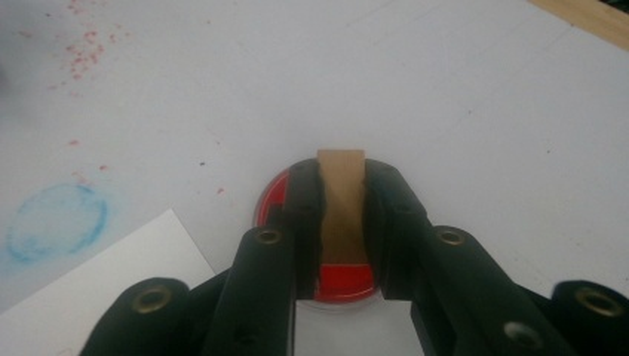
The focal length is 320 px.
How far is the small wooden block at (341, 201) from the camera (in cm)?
9.9
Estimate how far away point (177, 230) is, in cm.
16.9
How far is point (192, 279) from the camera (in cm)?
15.7
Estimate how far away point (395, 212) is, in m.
0.079
